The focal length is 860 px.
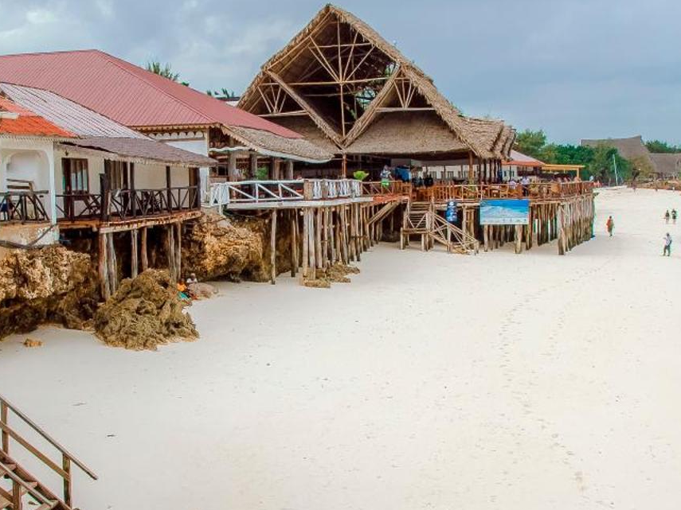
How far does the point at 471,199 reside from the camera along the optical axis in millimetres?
38510

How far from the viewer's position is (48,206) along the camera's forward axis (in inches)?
747

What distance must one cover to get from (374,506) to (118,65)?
2288 centimetres

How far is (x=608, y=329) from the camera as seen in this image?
21827mm

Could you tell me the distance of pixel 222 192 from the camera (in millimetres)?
27610

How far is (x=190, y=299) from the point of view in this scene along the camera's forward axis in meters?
22.6

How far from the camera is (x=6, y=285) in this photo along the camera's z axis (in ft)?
54.4

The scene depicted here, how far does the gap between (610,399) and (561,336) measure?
17.3 feet

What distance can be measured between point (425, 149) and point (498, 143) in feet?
18.0

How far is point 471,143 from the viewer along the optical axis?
1408 inches

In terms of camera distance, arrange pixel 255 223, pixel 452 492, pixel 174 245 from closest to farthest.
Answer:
1. pixel 452 492
2. pixel 174 245
3. pixel 255 223

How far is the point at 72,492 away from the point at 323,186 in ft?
64.4

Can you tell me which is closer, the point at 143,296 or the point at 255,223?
the point at 143,296

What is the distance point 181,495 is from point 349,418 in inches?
150

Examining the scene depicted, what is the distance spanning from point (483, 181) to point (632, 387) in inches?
1080

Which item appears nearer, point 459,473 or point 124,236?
point 459,473

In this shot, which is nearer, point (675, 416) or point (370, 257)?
point (675, 416)

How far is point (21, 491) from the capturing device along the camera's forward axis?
9.20 metres

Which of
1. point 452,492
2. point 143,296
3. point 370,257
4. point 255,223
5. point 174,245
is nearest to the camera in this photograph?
point 452,492

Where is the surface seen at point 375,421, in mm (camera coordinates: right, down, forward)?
(558, 2703, 14052)

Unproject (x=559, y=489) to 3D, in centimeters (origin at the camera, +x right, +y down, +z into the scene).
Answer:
(287, 309, 1143)

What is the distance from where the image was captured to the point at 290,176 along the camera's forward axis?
3646 centimetres

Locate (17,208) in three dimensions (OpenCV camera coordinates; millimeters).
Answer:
(-7150, -1039, 18877)
